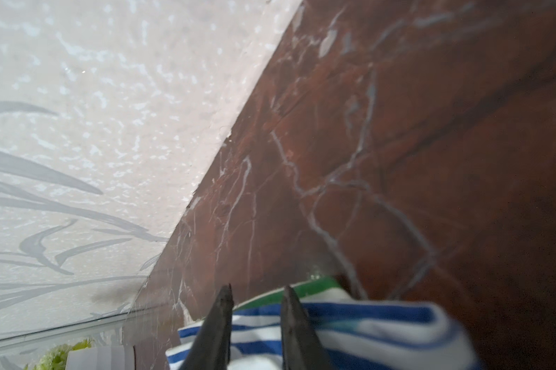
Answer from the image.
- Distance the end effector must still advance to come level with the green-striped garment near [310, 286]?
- 6 mm
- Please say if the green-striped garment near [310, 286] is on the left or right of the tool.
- right
